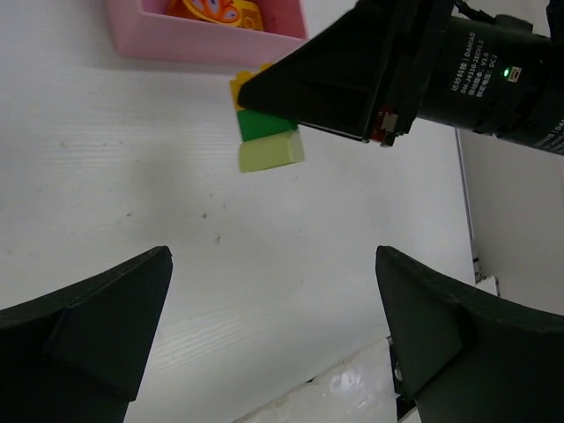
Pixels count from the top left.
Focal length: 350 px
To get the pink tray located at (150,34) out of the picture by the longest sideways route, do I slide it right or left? right
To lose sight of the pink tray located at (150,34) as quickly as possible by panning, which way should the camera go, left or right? right
